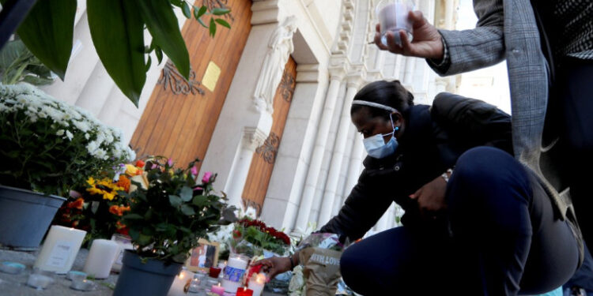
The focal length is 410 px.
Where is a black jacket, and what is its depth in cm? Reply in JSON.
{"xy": [419, 160], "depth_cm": 124.5}
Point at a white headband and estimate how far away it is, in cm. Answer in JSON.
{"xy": [373, 105], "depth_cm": 138.2}
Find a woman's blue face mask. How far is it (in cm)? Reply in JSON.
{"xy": [380, 144], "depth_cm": 138.2}
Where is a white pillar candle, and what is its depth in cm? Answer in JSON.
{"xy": [60, 249], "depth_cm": 112.8}
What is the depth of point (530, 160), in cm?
81.3
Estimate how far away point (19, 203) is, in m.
1.17
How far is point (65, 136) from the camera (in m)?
1.18
